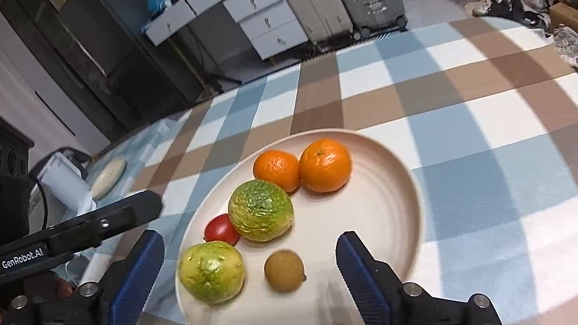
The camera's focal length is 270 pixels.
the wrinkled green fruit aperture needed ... 4.9 cm
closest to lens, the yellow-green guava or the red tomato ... the yellow-green guava
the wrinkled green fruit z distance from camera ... 18.8 cm
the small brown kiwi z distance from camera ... 16.3 cm
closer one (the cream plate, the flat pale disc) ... the cream plate
